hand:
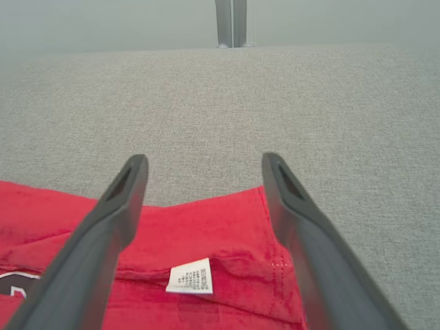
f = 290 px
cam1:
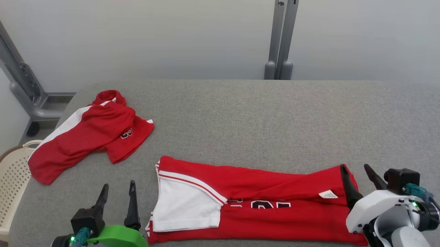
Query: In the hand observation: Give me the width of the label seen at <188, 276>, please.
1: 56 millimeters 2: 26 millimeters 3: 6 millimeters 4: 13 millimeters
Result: 2
